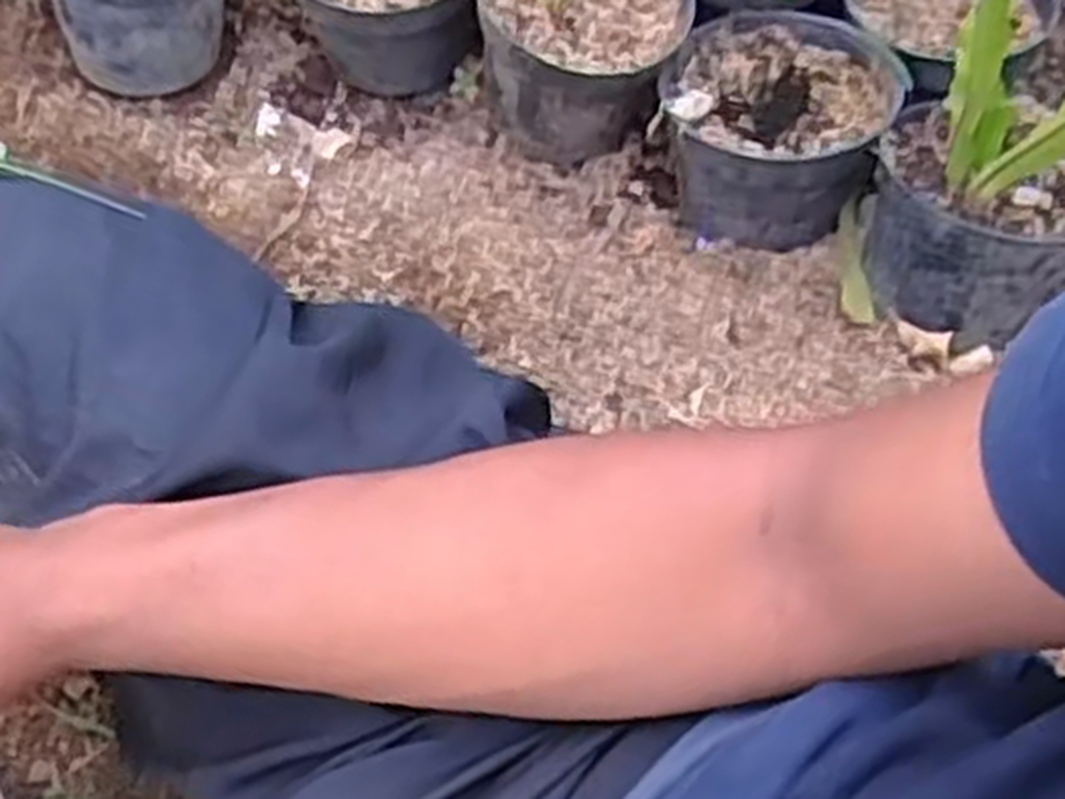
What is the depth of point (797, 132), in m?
0.73
